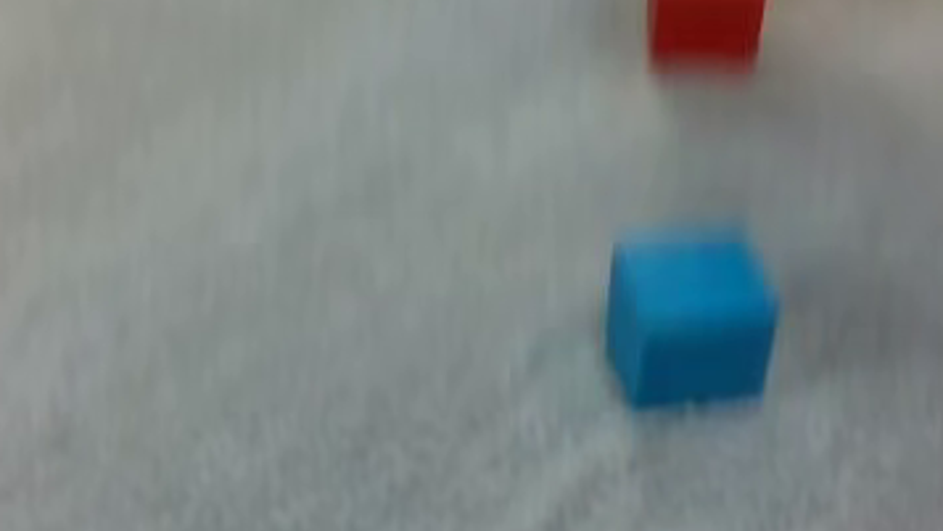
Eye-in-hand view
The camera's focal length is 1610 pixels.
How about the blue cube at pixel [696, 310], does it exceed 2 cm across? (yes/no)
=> yes
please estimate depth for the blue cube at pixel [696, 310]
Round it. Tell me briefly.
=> The blue cube at pixel [696, 310] lies at roughly 44 cm from the camera.
